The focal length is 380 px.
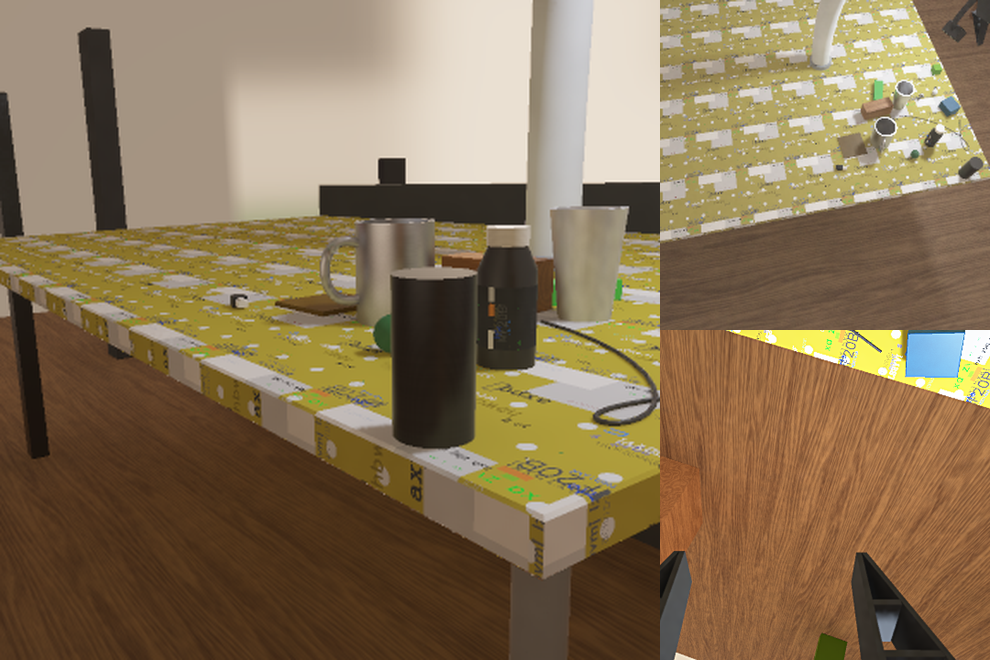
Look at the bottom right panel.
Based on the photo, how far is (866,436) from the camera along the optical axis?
141.7cm

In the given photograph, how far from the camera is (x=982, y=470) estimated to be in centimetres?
140.8

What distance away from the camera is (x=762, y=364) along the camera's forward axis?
1.295 m

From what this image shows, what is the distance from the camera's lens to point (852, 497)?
166.7 cm

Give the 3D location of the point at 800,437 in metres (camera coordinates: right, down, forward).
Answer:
(-0.100, -0.226, 1.493)

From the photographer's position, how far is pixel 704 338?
4.173 feet

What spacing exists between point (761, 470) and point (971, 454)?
33.62 inches

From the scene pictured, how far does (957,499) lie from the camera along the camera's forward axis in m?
1.540

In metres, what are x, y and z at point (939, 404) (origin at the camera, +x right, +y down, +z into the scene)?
(0.367, -0.292, 1.260)

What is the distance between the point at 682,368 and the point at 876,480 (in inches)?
34.20

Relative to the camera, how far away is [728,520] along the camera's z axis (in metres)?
2.025

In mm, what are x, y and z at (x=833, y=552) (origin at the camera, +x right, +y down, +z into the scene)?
(44, 301, 2002)

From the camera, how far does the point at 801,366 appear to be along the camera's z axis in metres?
1.268

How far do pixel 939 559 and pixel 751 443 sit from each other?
102.7cm

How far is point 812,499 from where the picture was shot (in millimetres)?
1743
